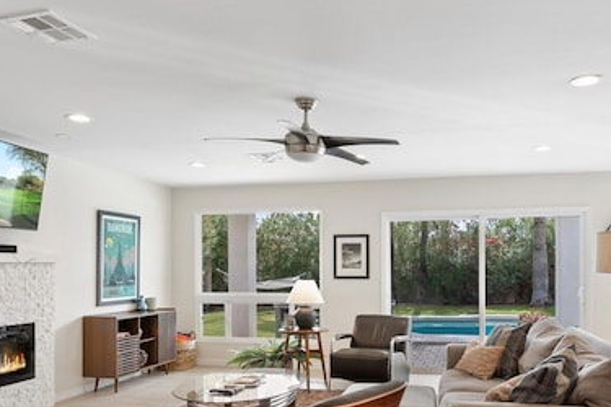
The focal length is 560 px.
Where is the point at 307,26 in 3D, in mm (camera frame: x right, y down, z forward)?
(14, -821, 2716)

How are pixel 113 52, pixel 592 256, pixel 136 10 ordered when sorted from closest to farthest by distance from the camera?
pixel 136 10 < pixel 113 52 < pixel 592 256

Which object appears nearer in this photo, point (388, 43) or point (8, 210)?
point (388, 43)

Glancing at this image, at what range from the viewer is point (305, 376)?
6701 millimetres

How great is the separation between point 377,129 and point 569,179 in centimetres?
333

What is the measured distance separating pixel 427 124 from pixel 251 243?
4059 millimetres

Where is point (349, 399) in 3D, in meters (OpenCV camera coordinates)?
(0.16, 0.70, 1.92)

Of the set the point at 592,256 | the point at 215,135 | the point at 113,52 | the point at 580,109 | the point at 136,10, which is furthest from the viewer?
the point at 592,256

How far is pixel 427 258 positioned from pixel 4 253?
4752 millimetres

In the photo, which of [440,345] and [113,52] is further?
[440,345]

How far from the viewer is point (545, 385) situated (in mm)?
2623

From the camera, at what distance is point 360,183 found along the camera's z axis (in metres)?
7.37

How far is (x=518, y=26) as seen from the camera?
2656 mm

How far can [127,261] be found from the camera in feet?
22.8

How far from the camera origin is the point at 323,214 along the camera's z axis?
7.48m

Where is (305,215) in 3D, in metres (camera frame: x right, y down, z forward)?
(0.01, 0.18, 7.70)

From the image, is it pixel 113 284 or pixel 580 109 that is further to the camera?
pixel 113 284

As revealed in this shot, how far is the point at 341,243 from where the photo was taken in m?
7.36

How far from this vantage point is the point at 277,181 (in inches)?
293

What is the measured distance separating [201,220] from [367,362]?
3.62 m

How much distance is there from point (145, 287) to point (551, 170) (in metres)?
5.24

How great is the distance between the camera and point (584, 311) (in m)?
6.49

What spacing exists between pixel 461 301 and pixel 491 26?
504 centimetres
